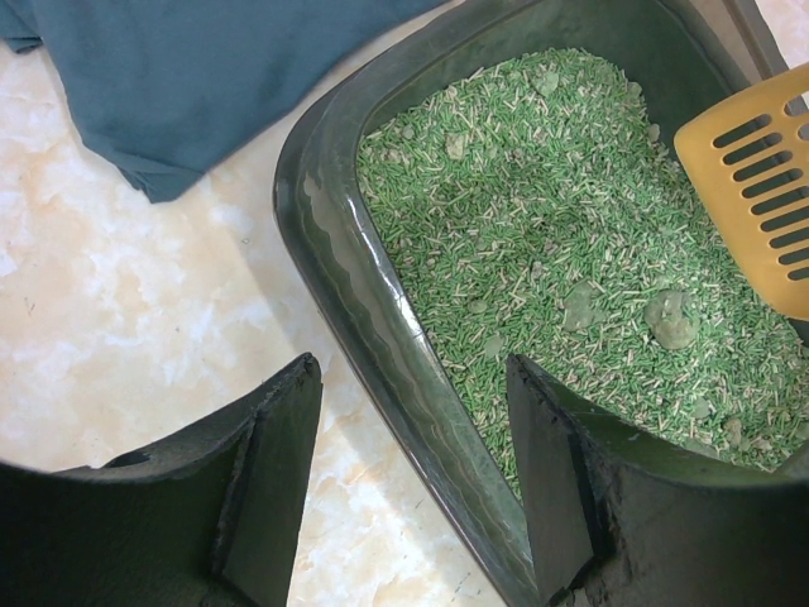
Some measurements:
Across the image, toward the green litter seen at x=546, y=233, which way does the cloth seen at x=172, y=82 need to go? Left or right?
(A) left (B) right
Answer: B
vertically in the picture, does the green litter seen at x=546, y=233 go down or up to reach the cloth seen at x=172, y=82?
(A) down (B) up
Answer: B
